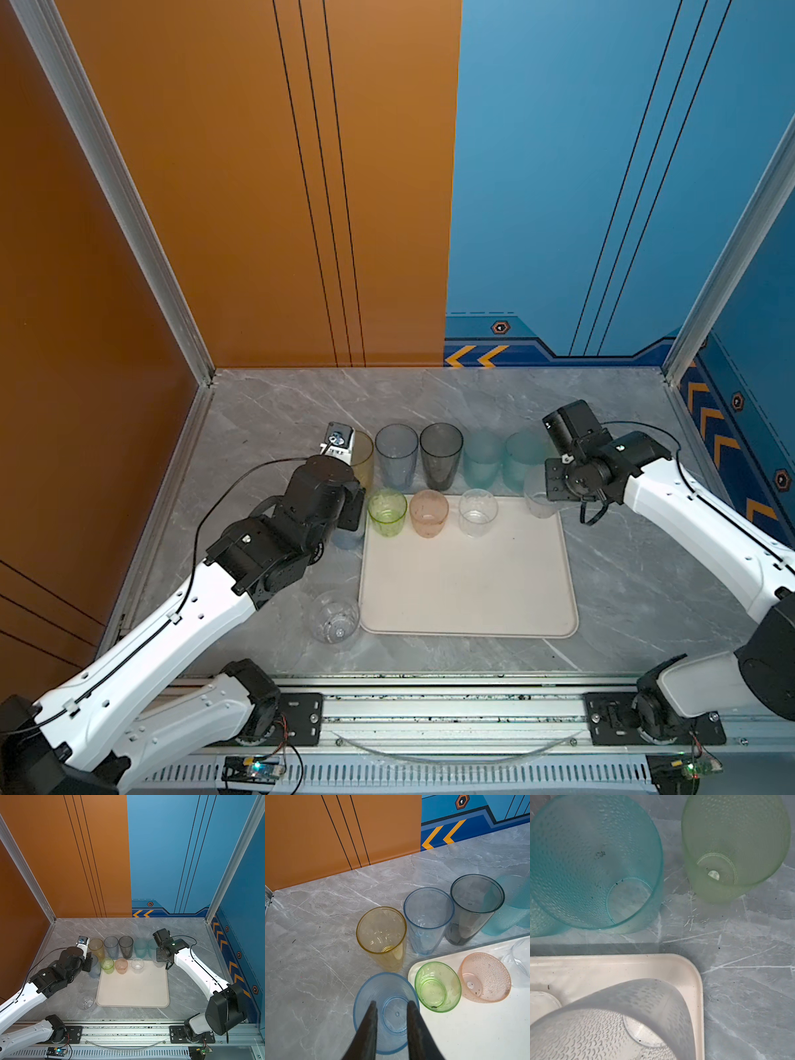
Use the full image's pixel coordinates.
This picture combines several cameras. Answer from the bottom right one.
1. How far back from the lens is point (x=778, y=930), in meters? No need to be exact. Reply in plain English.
From the lens, point (x=778, y=930) is about 0.24m away.
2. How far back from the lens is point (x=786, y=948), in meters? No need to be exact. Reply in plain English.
From the lens, point (x=786, y=948) is about 0.24m away.
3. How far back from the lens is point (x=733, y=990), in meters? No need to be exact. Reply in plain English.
From the lens, point (x=733, y=990) is about 0.24m away.
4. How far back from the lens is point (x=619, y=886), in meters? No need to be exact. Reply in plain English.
From the lens, point (x=619, y=886) is about 0.26m away.
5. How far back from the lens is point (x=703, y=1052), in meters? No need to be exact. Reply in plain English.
From the lens, point (x=703, y=1052) is about 0.22m away.
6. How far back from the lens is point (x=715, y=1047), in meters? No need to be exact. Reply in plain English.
From the lens, point (x=715, y=1047) is about 0.23m away.
